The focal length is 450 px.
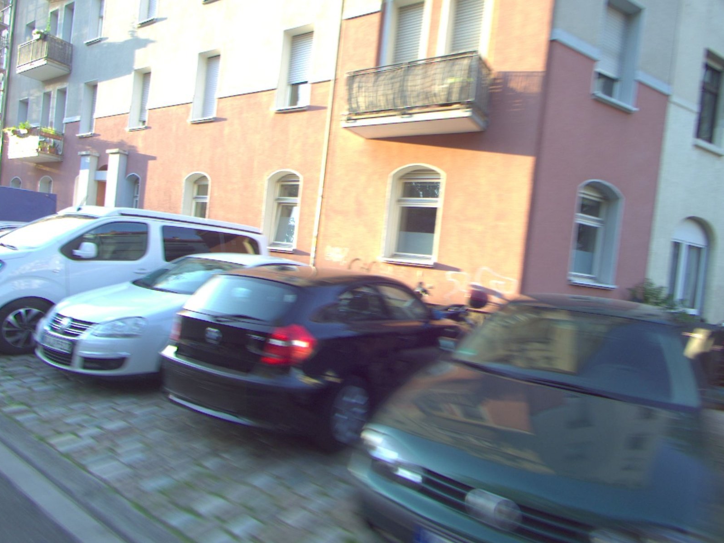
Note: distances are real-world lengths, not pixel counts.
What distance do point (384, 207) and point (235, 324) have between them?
6666 mm

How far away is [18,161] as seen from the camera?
20.2 metres

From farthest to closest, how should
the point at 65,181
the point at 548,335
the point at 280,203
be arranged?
the point at 65,181 → the point at 280,203 → the point at 548,335

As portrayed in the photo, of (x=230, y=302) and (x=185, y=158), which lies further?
(x=185, y=158)

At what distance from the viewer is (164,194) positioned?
48.9 feet

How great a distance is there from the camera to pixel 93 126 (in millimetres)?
18544

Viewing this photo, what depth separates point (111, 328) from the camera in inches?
180

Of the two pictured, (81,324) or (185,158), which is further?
(185,158)

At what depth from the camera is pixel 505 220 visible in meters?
8.14

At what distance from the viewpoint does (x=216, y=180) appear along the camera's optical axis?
13.4 metres

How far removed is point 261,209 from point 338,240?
2936 millimetres

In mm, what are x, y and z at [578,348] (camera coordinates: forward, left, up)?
(2793, -1397, -476)

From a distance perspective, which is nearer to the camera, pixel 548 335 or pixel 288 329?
pixel 548 335

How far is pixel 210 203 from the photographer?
13.5 m

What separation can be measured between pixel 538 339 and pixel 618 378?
0.67 metres

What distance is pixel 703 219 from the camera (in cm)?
1028

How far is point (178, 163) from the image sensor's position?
14514mm

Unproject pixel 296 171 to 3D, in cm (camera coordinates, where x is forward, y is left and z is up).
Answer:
(1154, 165, 244)

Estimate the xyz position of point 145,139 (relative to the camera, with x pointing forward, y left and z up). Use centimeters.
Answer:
(1567, 726, 426)

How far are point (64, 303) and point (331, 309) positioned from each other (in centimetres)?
342

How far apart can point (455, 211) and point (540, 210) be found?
1601mm

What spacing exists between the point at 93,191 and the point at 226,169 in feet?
25.0

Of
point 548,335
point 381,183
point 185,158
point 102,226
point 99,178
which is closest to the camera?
point 548,335
